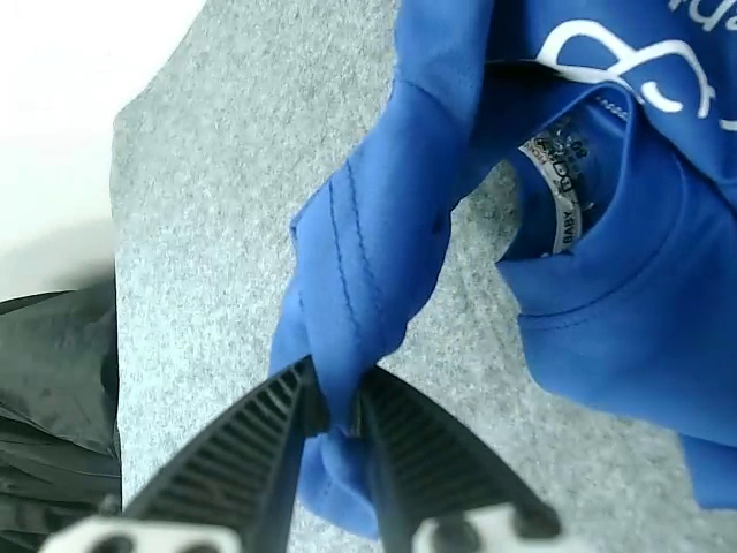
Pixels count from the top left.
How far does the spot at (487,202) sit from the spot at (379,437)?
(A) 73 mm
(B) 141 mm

B

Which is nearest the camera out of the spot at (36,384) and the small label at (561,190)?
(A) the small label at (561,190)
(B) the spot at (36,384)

A

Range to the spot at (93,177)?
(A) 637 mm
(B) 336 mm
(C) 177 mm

A

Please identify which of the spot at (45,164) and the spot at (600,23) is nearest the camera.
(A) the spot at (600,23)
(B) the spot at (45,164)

A

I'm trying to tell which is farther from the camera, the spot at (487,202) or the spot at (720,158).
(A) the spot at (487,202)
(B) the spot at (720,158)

A

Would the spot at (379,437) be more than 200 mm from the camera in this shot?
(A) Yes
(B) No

B

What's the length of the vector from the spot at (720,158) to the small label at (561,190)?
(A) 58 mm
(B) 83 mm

A

